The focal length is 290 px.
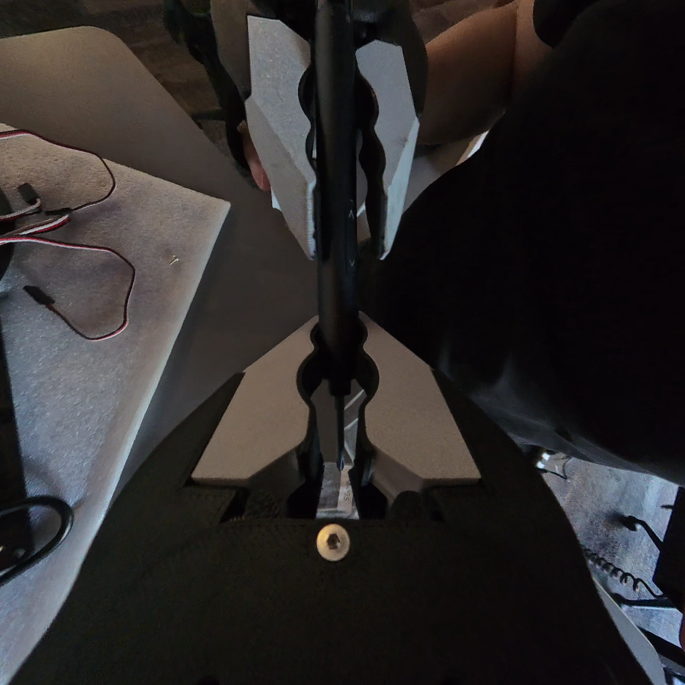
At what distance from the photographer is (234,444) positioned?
0.236 ft

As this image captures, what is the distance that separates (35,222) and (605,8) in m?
0.387

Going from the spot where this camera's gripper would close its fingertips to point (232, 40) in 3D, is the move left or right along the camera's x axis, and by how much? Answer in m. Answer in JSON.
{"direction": "left", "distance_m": 0.042}

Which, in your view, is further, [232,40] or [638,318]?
[638,318]

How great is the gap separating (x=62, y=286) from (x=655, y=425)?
15.19 inches

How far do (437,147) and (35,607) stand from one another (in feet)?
3.625

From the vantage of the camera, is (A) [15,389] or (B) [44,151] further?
(B) [44,151]

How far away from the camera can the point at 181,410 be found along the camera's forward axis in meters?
0.195

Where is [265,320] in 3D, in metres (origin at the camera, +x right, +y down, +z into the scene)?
(-0.061, -0.017, 0.229)

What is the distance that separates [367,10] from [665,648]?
1649 mm

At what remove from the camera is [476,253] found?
236mm

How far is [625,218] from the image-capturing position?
156mm

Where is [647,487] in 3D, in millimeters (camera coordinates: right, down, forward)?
(1741, 827, 1639)

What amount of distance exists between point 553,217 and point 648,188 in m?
0.043

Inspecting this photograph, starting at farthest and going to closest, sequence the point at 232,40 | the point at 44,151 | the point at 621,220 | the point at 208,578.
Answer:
1. the point at 44,151
2. the point at 621,220
3. the point at 232,40
4. the point at 208,578

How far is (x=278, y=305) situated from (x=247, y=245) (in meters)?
0.059

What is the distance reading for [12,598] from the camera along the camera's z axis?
0.485 ft

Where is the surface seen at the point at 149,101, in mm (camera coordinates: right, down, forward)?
(-171, -214, 254)

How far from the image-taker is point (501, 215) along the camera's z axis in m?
0.220

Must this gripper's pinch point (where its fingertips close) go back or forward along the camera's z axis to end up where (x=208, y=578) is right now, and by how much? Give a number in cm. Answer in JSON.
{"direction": "back", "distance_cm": 10.7}

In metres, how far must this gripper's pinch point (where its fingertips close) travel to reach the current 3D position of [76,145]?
0.260

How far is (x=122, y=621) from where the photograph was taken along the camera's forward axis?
0.042 metres

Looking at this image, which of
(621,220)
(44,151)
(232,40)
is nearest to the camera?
(232,40)

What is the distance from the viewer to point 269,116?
108mm

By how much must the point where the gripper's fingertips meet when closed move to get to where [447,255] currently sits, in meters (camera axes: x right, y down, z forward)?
(0.096, -0.065, 0.110)

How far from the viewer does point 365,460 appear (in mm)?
73

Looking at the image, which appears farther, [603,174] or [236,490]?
[603,174]
